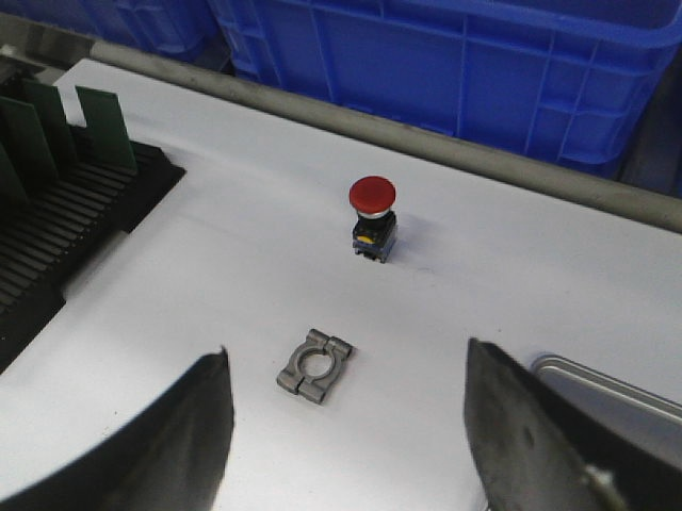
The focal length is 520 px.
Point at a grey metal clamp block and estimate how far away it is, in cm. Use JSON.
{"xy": [294, 380], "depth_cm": 40.1}
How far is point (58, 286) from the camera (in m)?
0.471
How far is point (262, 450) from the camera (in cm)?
38.5
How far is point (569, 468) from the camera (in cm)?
6.9
